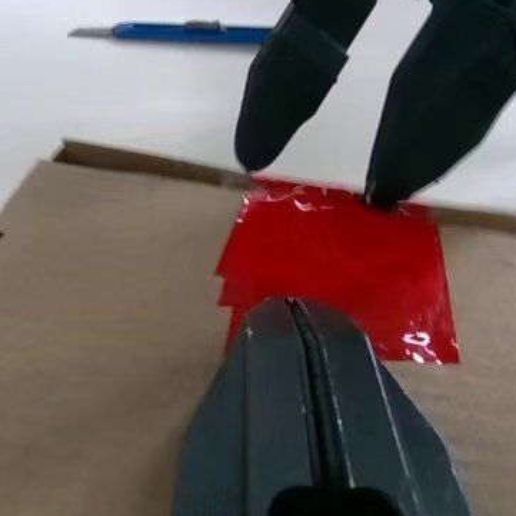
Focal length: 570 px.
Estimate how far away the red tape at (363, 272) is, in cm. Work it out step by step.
Real size ~ 4.9 cm
Opposite edges: (220, 257), (446, 282)
Size in the image = sqrt((446 - 220)**2 + (282 - 257)**2) = 227 px
Distance = focal length * real size / size in the image = 570 * 4.9 / 227 = 12.3 cm
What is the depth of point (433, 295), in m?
0.117
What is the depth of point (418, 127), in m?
0.119
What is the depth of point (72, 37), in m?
0.330
